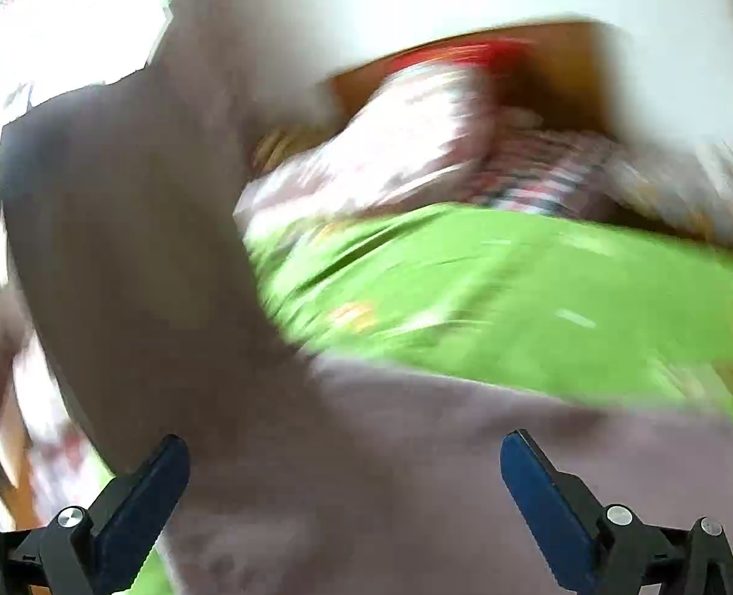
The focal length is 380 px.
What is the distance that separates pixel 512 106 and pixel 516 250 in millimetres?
1180

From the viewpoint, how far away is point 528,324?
0.836 ft

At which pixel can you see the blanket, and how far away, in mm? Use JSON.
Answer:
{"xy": [528, 308], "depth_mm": 268}

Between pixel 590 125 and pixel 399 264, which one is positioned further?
pixel 590 125

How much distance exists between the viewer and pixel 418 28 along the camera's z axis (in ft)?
4.382

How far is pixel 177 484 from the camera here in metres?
0.089

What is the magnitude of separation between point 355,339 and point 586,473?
20.1 centimetres

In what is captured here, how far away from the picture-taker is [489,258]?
335 millimetres

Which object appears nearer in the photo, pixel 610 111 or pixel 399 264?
pixel 399 264

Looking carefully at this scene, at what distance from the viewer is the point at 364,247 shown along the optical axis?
43.3 centimetres

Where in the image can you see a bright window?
(10, 100)

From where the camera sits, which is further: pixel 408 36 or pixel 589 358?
pixel 408 36

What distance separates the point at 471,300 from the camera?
0.296 m

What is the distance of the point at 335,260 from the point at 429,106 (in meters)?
0.865

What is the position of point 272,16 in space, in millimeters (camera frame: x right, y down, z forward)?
(-509, -1658, 1696)

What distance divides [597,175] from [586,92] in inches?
17.48

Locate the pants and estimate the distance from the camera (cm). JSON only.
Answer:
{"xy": [345, 478], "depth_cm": 19.3}

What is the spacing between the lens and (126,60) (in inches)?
63.59

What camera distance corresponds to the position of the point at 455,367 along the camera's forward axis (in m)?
0.246

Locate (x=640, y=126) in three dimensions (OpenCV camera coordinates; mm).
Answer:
(968, -631, 970)
